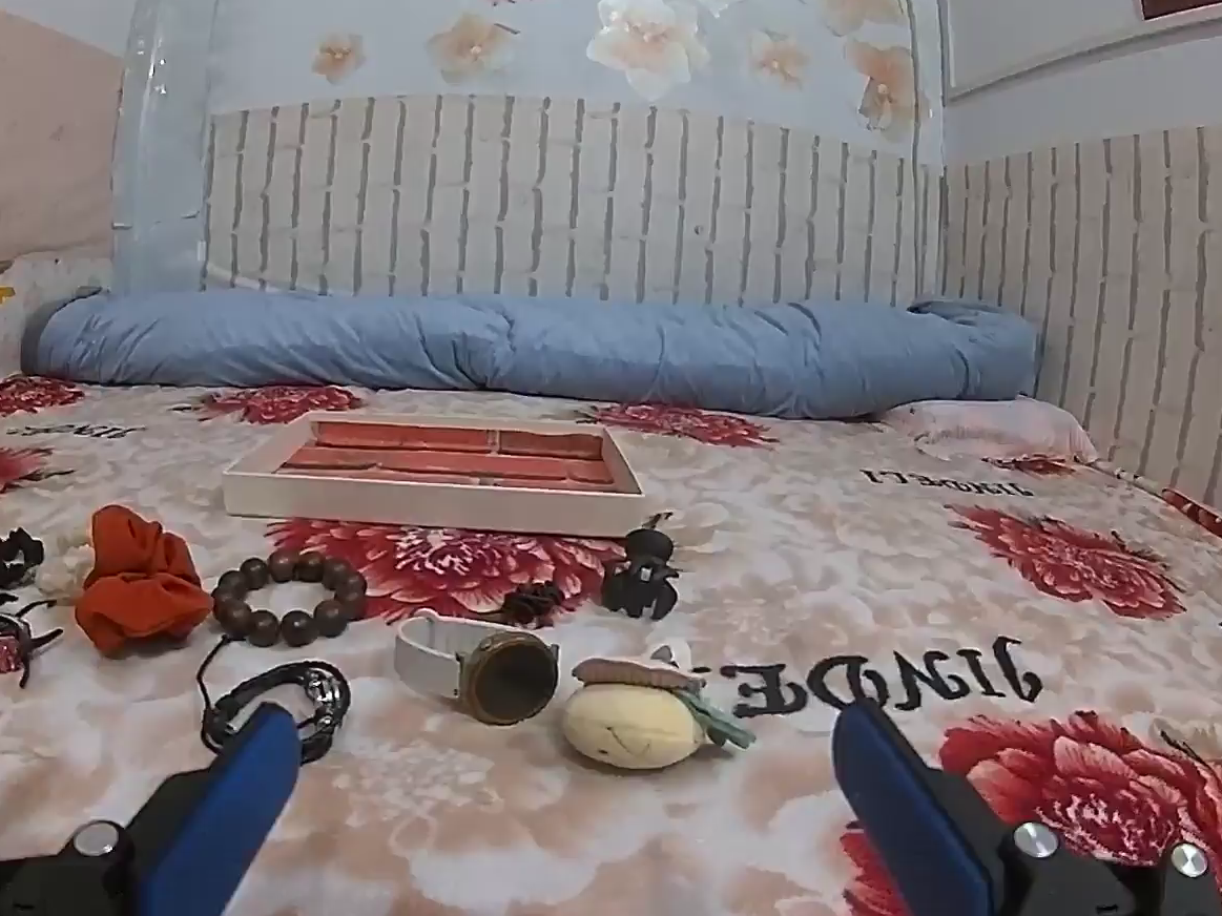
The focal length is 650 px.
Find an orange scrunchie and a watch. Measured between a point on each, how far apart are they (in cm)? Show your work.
Orange scrunchie: pixel (143, 588), depth ≈ 27.0 cm
Watch: pixel (499, 674), depth ≈ 27.3 cm
Offset across the image ≈ 18.2 cm
Depth offset = 27.3 - 27.0 = 0.3 cm
Distance = sqrt(offset across the image^2 + depth offset^2) = sqrt(18.2^2 + 0.3^2) = 18.2 cm
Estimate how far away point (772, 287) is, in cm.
140.4
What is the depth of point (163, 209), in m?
1.251
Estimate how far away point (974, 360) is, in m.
0.952
